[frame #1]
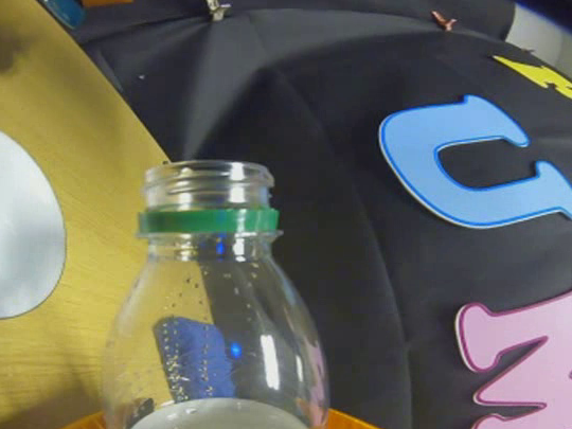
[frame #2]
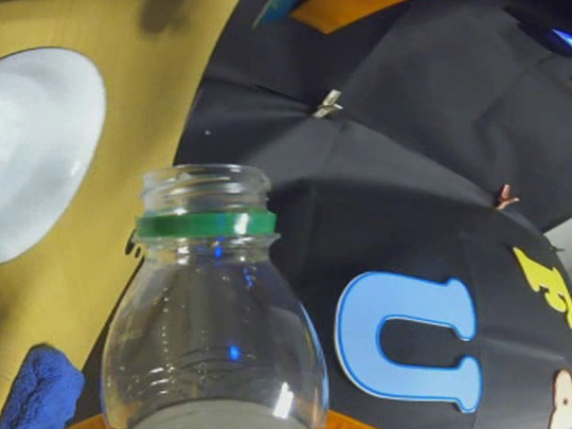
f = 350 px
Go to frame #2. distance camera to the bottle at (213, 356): 7.4 cm.
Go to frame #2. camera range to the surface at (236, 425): 7.0 cm.
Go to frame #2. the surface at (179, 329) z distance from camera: 7.6 cm.
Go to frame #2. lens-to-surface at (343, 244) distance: 62.8 cm.
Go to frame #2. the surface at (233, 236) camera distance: 8.3 cm.
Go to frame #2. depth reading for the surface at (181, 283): 8.1 cm.
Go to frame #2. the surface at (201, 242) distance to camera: 8.2 cm.
